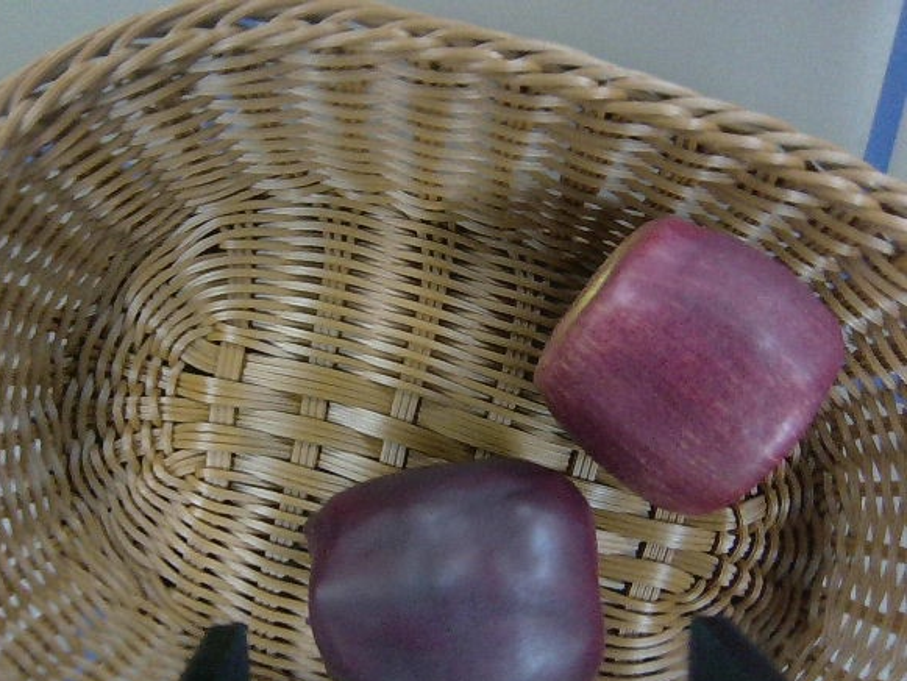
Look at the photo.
A person stands in front of the camera, facing it. Which of their hands, right or left, is nearer to the red apple at 690,366? left
If the camera turned toward the basket at 248,258 and badly overshot, from which edge of the view would the basket at 248,258 leave, left or right? right
